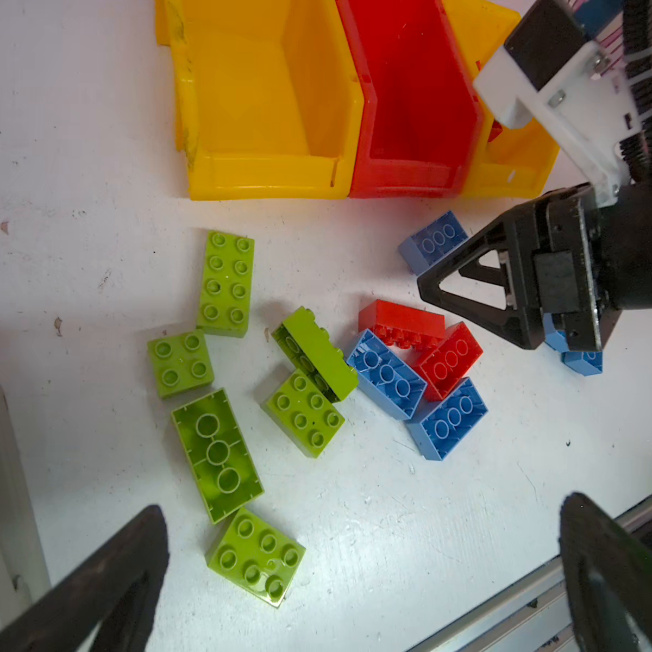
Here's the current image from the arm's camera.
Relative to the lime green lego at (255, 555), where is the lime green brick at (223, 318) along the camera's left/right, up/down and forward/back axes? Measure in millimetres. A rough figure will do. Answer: 28mm to the left / 127mm up / 27mm forward
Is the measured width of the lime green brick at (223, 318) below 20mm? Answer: No
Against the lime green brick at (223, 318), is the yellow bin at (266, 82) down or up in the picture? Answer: Up
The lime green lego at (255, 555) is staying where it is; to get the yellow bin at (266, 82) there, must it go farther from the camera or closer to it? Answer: Closer
